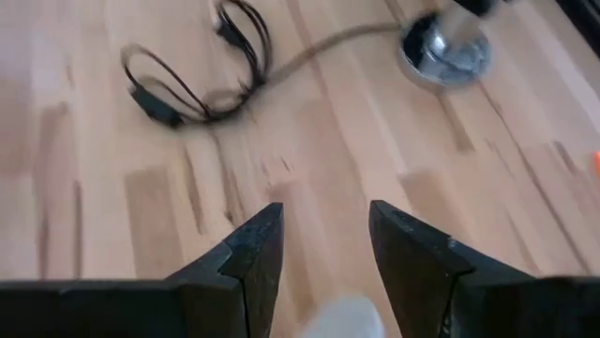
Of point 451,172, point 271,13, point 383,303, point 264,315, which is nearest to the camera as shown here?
point 264,315

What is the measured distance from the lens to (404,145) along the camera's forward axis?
0.314 m

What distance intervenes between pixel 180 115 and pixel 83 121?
108 mm

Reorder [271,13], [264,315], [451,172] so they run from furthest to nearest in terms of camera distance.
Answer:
[271,13] > [451,172] > [264,315]

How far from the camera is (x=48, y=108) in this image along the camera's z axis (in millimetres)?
333

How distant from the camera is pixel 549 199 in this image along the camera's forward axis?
11.54 inches

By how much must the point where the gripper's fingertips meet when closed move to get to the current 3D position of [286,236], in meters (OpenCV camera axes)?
(-0.024, 0.043, 0.176)

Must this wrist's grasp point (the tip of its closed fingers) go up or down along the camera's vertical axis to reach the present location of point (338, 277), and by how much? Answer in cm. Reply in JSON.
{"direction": "down", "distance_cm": 7.7}

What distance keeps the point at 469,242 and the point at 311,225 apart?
0.145 meters

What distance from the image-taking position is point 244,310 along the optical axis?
0.060 metres

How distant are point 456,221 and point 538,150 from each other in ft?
0.392

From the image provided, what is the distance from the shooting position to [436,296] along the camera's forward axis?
0.221 feet

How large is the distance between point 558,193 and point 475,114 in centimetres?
10.8

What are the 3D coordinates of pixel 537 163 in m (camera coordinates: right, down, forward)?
(0.237, -0.006, 0.305)

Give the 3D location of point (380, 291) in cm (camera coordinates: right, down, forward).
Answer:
(6.9, 10.7, 26.9)

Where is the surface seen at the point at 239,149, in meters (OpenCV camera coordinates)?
(-0.063, -0.020, 0.314)

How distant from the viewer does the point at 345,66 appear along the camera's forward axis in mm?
345

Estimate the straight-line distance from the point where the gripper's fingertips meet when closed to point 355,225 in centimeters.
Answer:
18.6

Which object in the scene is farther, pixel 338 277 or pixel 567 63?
pixel 567 63

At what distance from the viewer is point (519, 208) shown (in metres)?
0.291

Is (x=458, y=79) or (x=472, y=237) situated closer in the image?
(x=472, y=237)

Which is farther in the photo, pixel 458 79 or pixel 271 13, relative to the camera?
pixel 271 13

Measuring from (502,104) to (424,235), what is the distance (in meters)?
0.321

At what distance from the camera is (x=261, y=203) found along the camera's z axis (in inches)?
11.64

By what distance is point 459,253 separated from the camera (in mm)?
69

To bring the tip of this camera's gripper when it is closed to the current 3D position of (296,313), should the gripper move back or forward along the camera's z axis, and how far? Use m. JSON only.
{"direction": "forward", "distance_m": 0.154}

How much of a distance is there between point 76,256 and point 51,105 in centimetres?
17.3
